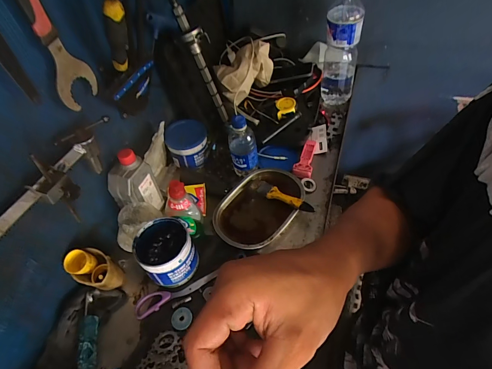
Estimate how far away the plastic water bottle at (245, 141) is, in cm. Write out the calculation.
Edge pixels: (235, 114), (247, 174)
True size parallel to the image plane ≈ 14.0 cm
Size in the image = √((247 − 235)² + (174 − 114)²) = 61 px
Focal length ≈ 300 px
Depth = focal length × true size ÷ size in the image = 300 × 14.0 ÷ 61 = 68.9 cm
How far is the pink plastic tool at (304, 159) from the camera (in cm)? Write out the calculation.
Edge pixels: (308, 139), (302, 178)
True size parallel to the image plane ≈ 9.8 cm
Size in the image = √((308 − 302)² + (178 − 139)²) = 39 px
Depth = focal length × true size ÷ size in the image = 300 × 9.8 ÷ 39 = 75.4 cm
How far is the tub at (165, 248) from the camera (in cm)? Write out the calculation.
Edge pixels: (151, 221), (180, 285)
True size parallel to the image plane ≈ 13.8 cm
Size in the image = √((180 − 151)² + (285 − 221)²) = 70 px
Depth = focal length × true size ÷ size in the image = 300 × 13.8 ÷ 70 = 59.1 cm
